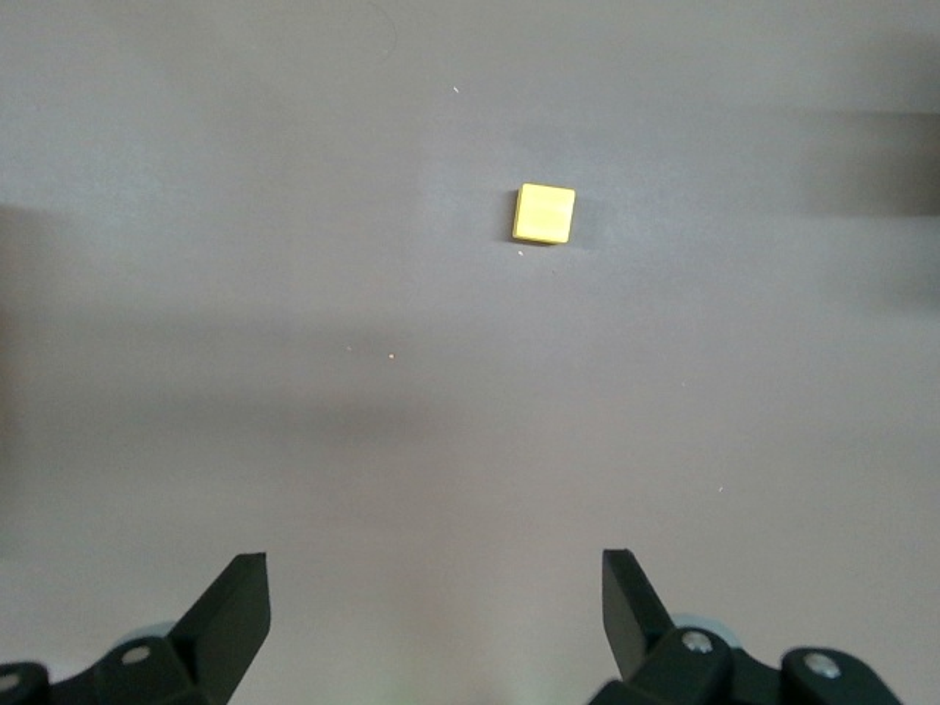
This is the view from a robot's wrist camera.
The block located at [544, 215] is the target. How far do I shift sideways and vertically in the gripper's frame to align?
right by 81 mm / up by 147 mm
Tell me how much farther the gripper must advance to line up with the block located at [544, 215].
391 mm
